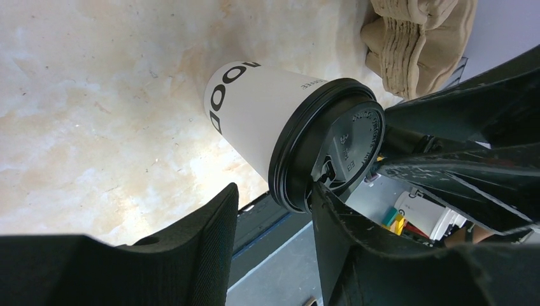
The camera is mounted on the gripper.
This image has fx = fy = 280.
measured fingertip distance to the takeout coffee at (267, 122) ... 0.037 meters
